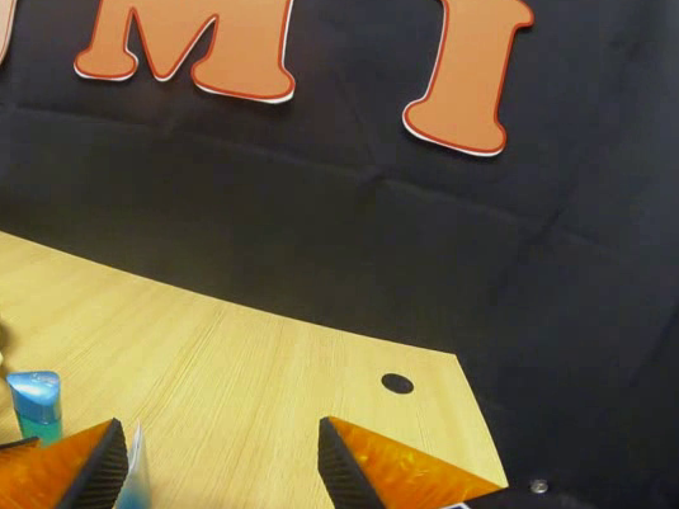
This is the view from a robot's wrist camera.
Question: Given the point at [446, 306] and the point at [269, 416], return the one farther from the camera.
Answer: the point at [446, 306]

Question: How far is the point at [323, 342] from me, looking through this camera? No need to be exact.
Answer: 0.65 meters

Question: The point at [536, 235] from the point at [269, 416], distance? No need to be exact.
Answer: 0.49 meters

Question: What's the depth to the point at [72, 56]? No need to be exact.
Answer: 0.48 meters

Question: How far does the point at [536, 235] lie from the point of view of this shot? No need to be exact.
Answer: 0.60 meters

Question: What's the z-distance of the point at [6, 500] from the camera? No need to be exact.
Answer: 0.06 meters

Question: I want to know how far the point at [286, 314] is from the camera. No need to be exact.
Answer: 0.69 meters

